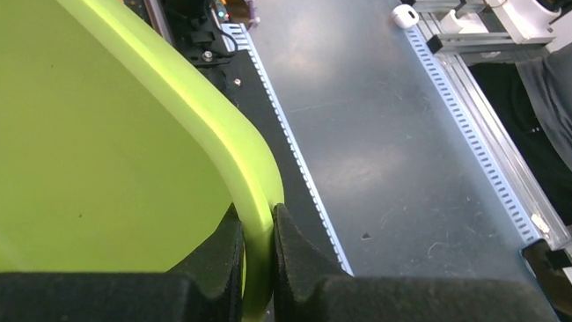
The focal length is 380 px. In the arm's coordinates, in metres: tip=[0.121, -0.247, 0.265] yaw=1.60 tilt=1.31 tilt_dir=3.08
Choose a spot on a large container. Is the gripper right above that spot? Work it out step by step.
Large container: pixel (71, 155)
Spot straight below the gripper: (259, 211)
Error right in the picture ≈ -0.085 m
Error up in the picture ≈ 0.041 m
Picture right, in the arm's axes = (cos(yaw), sin(yaw)) = (cos(1.60), sin(1.60)) = (-0.029, 1.000)
Picture up, in the arm's axes = (-sin(yaw), cos(yaw)) = (-1.000, -0.029)
Move = error right × picture right + error up × picture up = -0.085 × (-0.029, 1.000) + 0.041 × (-1.000, -0.029) = (-0.039, -0.086) m
New position = tip + move = (0.121, -0.247) + (-0.039, -0.086) = (0.082, -0.333) m
Length of the move = √((-0.039)² + (-0.086)²) = 0.094 m
Lined up (within 0.02 m)? 0.094 ≥ 0.02, so no
